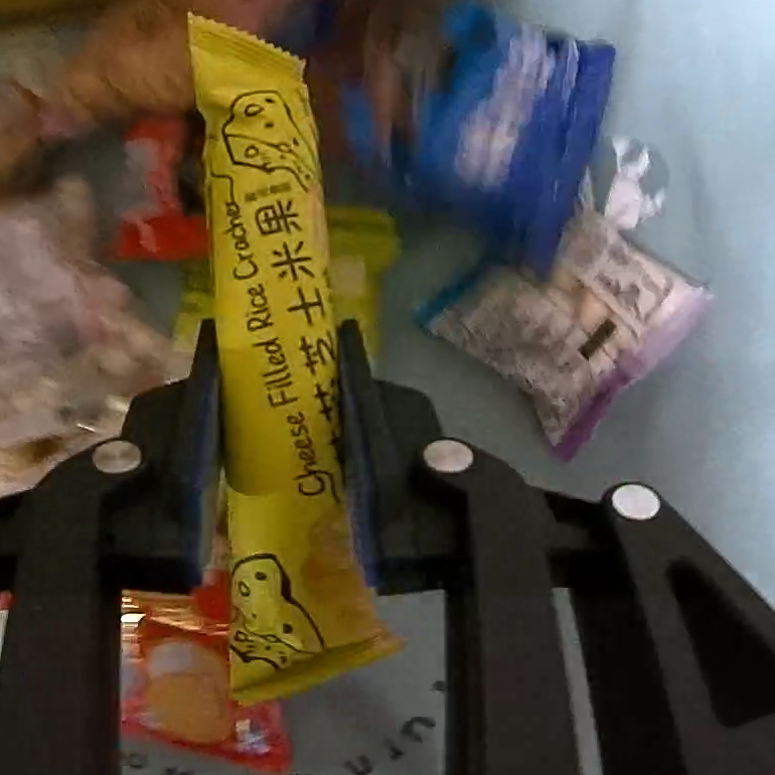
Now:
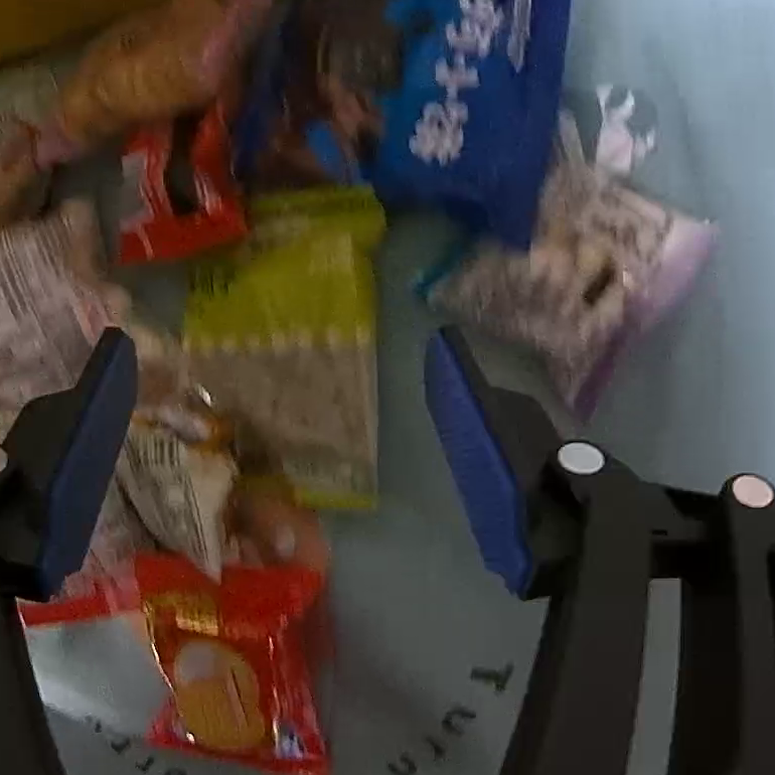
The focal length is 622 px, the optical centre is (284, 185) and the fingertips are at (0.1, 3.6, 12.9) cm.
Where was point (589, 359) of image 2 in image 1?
[577, 408]
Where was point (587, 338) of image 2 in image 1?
[579, 388]
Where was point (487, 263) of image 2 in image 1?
[493, 302]
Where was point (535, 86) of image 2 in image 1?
[573, 134]
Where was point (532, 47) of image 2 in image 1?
[576, 98]
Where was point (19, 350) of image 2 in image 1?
[11, 336]
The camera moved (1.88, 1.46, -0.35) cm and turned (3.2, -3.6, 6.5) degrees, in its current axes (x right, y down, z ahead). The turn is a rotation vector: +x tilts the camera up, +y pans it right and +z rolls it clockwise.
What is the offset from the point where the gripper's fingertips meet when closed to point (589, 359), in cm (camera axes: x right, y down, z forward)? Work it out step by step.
Match in image 1: (577, 408)
Lens distortion: too large to triangulate
Depth by eye ~ 15.6 cm
Right of the camera ~ 8.6 cm
Down from the camera ~ 4.9 cm
Offset = (right, down, depth) - fingertips = (8.6, 4.9, 15.6) - (0.1, 3.6, 12.9) = (8.5, 1.3, 2.7) cm
Is that point where the fingertips would close? no
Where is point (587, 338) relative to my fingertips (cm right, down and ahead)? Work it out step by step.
Match in image 1: (579, 388)
Lens distortion: too large to triangulate
Depth by eye ~ 15.7 cm
Right of the camera ~ 8.6 cm
Down from the camera ~ 4.3 cm
Offset = (right, down, depth) - fingertips = (8.6, 4.3, 15.7) - (0.1, 3.6, 12.9) = (8.5, 0.7, 2.8) cm
Is that point where the fingertips would close? no
